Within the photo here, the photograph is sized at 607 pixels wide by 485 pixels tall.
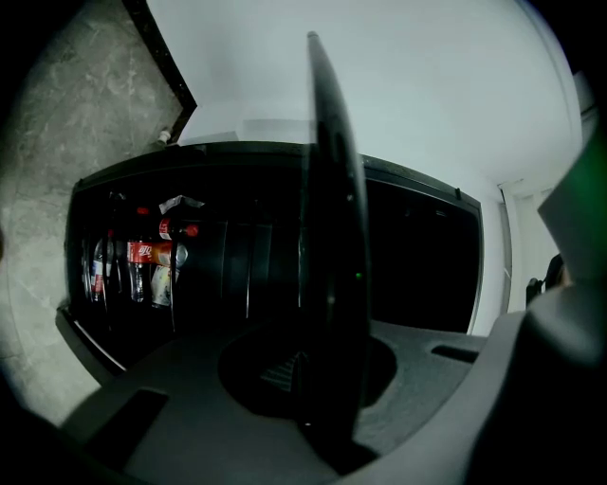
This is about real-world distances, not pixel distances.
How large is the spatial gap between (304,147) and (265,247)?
1.034ft

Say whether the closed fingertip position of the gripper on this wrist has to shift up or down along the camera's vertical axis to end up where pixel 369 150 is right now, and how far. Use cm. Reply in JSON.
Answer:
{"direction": "up", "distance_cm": 45.9}

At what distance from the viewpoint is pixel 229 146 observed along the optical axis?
136 mm

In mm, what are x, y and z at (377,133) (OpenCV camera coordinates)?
(356, -510, 540)

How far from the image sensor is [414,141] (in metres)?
0.550

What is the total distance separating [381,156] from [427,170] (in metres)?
0.296

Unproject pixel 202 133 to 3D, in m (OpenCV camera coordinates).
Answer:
(-0.440, -0.472, 0.463)

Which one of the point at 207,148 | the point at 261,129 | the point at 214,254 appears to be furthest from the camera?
the point at 261,129

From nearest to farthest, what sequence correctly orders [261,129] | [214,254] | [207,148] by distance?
[207,148] → [214,254] → [261,129]

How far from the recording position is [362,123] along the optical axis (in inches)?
20.84

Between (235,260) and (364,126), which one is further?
(364,126)

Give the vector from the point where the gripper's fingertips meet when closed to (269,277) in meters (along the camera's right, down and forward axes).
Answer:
(-0.104, 0.054, 0.295)

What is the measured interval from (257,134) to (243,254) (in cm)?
50.6

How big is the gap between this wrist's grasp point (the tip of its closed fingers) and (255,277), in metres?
0.330

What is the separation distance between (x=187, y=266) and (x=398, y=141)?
1.024 m

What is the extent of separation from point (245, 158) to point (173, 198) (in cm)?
18.9

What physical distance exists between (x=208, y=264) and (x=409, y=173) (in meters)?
0.512

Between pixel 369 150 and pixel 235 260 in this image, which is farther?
pixel 369 150

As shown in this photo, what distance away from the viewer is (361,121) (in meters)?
0.527

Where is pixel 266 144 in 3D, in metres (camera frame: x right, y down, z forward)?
(-0.041, -0.107, 0.140)

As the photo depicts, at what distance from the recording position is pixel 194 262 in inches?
14.81

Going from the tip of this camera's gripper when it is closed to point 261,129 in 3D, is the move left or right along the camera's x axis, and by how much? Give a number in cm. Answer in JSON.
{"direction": "left", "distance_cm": 18.5}

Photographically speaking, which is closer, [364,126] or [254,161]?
[254,161]

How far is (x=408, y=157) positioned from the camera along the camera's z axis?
0.559 metres

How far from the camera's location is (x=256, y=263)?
405 mm

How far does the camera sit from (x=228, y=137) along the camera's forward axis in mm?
486

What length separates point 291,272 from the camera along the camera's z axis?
0.411 m
